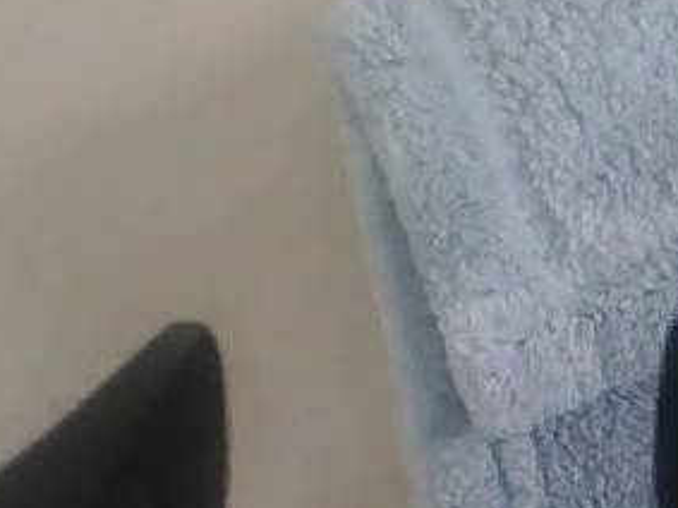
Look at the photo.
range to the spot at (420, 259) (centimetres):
18.0
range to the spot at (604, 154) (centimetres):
18.2
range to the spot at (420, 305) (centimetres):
20.7
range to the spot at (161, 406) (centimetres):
9.8
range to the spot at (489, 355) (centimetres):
17.9
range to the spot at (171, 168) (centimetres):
24.0
